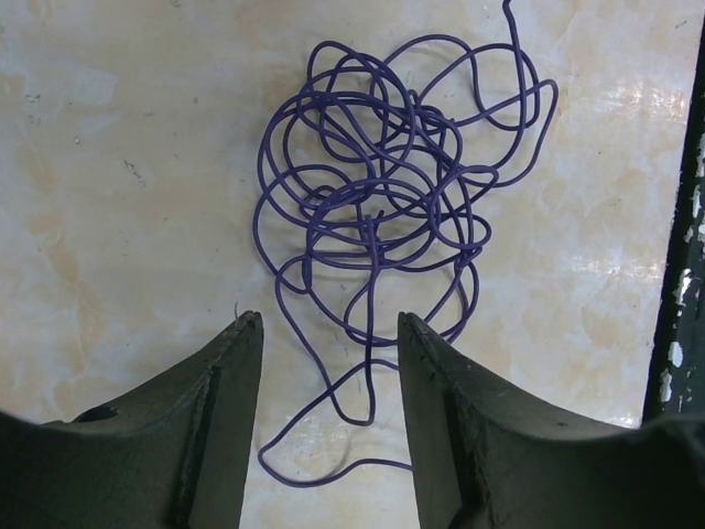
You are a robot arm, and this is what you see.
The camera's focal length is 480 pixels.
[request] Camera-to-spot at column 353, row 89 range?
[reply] roughly 0.181 m
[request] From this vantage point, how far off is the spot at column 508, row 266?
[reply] roughly 0.204 m
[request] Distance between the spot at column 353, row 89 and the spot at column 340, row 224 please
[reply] roughly 0.051 m
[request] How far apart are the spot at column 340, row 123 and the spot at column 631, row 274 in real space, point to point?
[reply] roughly 0.147 m
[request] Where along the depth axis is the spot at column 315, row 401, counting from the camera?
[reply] roughly 0.190 m
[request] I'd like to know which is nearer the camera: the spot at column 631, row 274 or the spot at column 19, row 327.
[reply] the spot at column 19, row 327
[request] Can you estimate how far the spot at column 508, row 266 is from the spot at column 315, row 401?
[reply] roughly 0.098 m
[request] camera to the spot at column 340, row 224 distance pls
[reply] roughly 0.183 m
